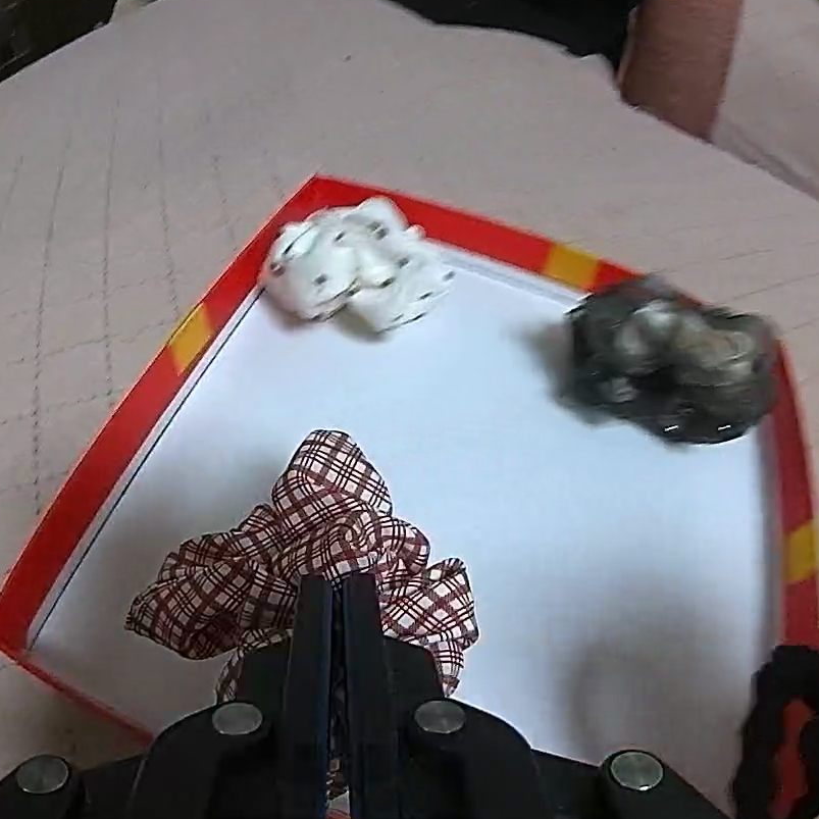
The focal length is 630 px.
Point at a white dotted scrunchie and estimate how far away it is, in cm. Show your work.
Position in the image: (354, 274)
Opposite edges: (302, 221), (405, 325)
Apparent size = √((405 − 302)² + (325 − 221)²) = 146 px
Real size ≈ 6.0 cm
Distance from the camera = focal length × real size / apparent size = 630 × 6.0 / 146 = 25.9 cm
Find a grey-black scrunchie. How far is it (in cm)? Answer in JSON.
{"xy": [670, 366], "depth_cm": 21.1}
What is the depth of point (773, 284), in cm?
34.4
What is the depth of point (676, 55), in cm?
47.4
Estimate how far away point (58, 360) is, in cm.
26.5
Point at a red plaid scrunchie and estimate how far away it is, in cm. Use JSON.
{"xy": [313, 555], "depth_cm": 15.3}
